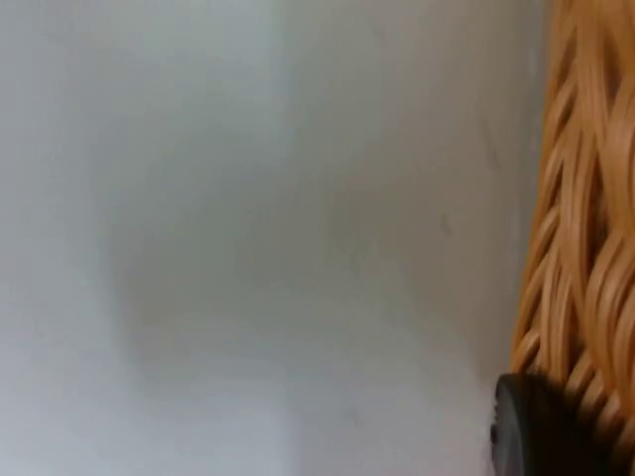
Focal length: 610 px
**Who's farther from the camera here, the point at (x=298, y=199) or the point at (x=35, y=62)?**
the point at (x=298, y=199)

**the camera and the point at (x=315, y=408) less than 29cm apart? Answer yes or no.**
yes

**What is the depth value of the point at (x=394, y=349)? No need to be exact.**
15cm

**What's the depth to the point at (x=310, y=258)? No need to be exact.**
13cm

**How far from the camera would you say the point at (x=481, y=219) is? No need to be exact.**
14cm

